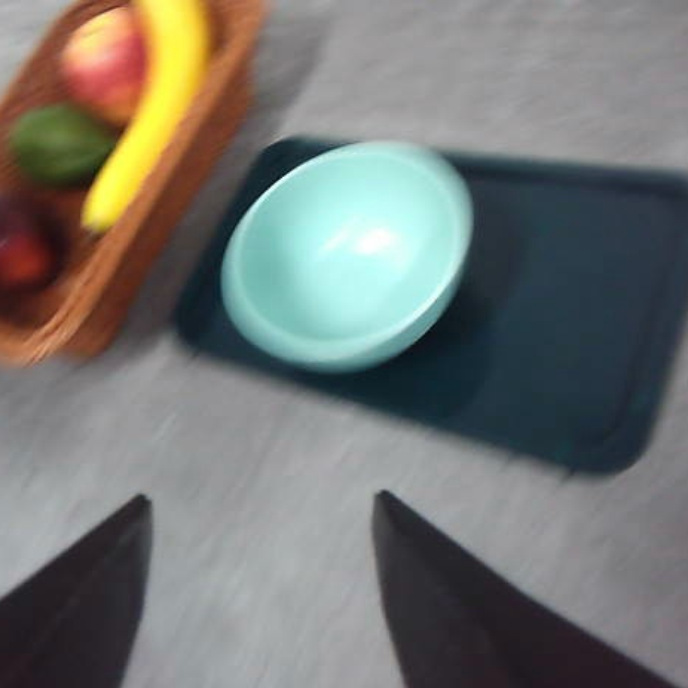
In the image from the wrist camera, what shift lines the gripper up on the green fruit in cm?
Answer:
13.5 to the left, 4.1 up
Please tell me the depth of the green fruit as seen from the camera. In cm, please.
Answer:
46.1
